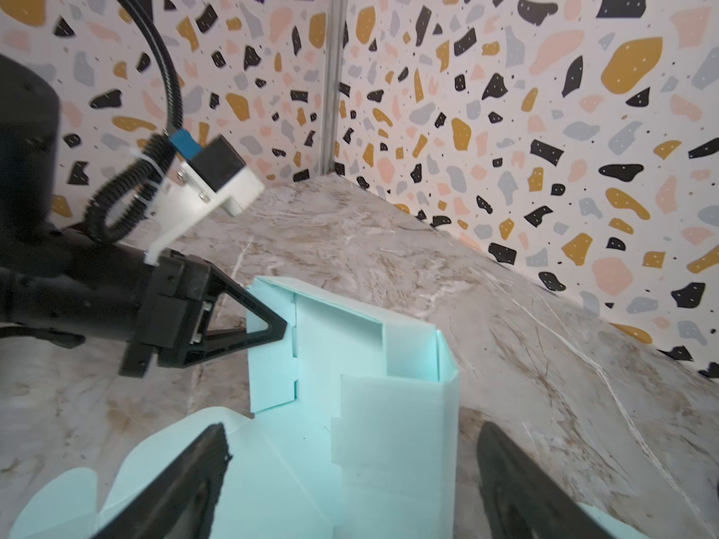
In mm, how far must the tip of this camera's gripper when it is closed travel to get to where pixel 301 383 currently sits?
189

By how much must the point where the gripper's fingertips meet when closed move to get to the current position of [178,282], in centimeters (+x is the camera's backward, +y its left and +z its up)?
(-7.5, 9.9, 4.2)

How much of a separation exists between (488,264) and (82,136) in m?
0.751

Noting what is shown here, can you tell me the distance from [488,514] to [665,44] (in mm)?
589

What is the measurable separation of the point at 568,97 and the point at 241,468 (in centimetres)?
63.1

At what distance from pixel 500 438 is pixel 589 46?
0.588 meters

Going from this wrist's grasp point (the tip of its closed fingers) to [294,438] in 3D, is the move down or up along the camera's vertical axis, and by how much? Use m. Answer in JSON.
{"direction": "down", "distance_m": 0.082}

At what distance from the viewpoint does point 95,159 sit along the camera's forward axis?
1.702 ft

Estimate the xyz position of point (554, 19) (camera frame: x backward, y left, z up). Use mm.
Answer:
(-466, -297, 357)

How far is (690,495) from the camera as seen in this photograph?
31.9cm

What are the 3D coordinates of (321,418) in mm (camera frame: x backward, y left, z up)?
(-259, 32, -119)

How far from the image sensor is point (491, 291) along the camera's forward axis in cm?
53.5

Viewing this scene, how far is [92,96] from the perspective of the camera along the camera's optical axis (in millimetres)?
480

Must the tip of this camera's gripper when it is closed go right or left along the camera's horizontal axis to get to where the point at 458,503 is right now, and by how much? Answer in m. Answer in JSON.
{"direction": "right", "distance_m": 0.094}

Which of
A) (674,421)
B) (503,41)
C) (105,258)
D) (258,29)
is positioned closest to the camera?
(105,258)

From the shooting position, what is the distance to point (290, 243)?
56.1 centimetres

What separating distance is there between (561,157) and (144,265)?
0.602 metres

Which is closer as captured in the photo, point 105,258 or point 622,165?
point 105,258

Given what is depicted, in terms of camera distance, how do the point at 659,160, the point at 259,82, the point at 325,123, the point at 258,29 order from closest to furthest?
the point at 659,160, the point at 258,29, the point at 259,82, the point at 325,123

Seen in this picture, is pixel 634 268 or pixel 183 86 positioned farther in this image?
pixel 183 86

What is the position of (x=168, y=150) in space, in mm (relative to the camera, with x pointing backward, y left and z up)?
(-197, 127, 74)

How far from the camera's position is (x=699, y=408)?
1.331 ft

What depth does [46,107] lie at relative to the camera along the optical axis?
12.8 cm

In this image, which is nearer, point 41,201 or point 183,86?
point 41,201

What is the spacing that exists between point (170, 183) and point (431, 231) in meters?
0.545

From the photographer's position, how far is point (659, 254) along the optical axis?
18.58 inches

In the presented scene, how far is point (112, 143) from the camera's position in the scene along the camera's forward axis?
0.524 meters
